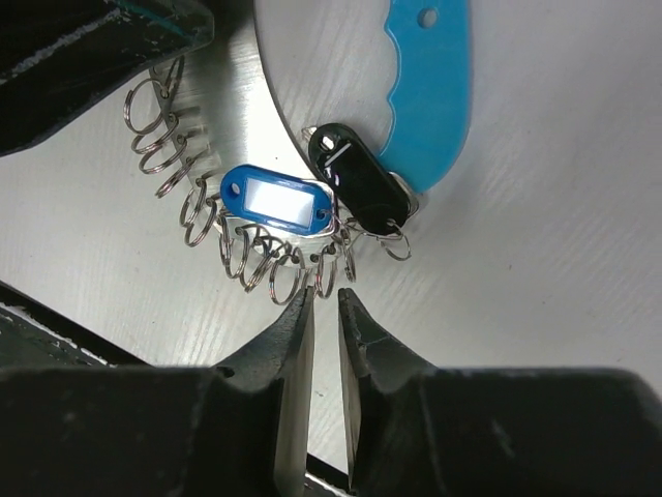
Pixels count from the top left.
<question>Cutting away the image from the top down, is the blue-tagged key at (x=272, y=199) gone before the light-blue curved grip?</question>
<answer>no</answer>
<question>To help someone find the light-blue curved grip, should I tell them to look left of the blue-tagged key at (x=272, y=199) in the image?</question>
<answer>no</answer>
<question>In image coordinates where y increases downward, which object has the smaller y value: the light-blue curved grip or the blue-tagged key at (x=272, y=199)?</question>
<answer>the light-blue curved grip</answer>
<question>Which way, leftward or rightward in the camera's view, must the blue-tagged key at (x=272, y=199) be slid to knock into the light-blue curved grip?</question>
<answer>rightward</answer>
